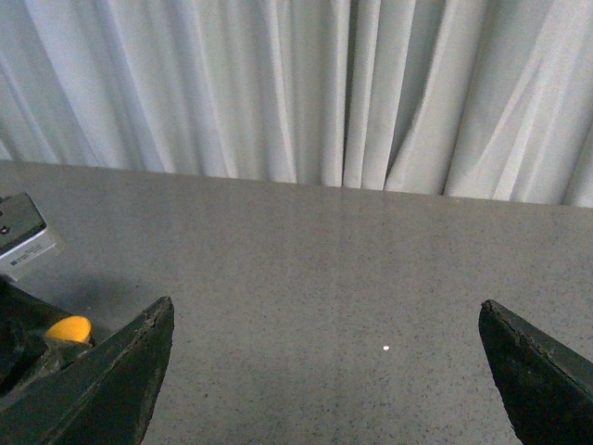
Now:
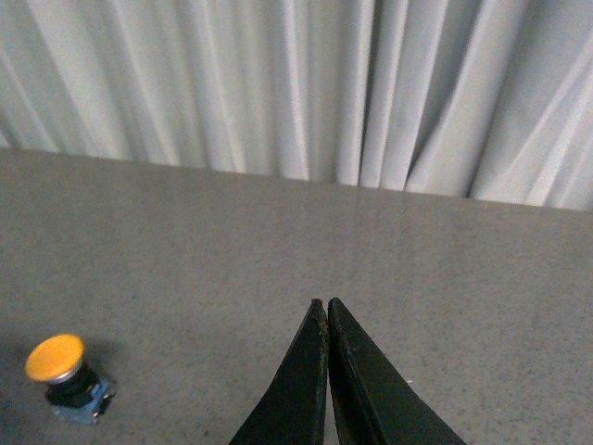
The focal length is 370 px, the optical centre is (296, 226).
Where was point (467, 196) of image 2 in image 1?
[441, 193]
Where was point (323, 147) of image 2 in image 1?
[309, 152]
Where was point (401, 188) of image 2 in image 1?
[381, 188]
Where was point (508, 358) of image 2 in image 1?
[472, 326]
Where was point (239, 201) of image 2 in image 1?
[232, 202]
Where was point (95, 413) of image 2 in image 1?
hidden
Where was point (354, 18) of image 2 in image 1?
[332, 34]
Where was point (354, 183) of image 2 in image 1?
[338, 184]
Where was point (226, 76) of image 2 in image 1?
[218, 88]
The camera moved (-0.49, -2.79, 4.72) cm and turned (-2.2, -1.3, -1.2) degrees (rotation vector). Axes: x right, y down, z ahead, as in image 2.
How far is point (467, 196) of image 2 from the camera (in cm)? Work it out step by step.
In image 1: (441, 193)
Lens distortion: small
Without the rotation = (441, 193) rotated by (2.2, 1.3, 1.2) degrees = (452, 181)
Disparity in x = 452 - 467 = -15 px
Pixels from centre = 452 - 296 = 156 px
Depth = (focal length * move right - pixels from centre * move ahead) / disparity = (370 * (-0.49) - 156 * 4.72) / (-15) = (-181.3 - 736.32) / (-15) = -917.62 / (-15) = 61.2 cm
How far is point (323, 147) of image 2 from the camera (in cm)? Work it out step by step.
In image 1: (309, 152)
Lens distortion: small
Without the rotation = (309, 152) rotated by (2.2, 1.3, 1.2) degrees = (319, 137)
Disparity in y = 137 - 147 = -10 px
Pixels from centre = 137 - 226 = -89 px
Depth = (focal length * move down - pixels from centre * move ahead) / disparity = (370 * (-2.79) - (-89) * 4.72) / (-10) = (-1032.3 - (-420.08)) / (-10) = -612.22 / (-10) = 61.2 cm
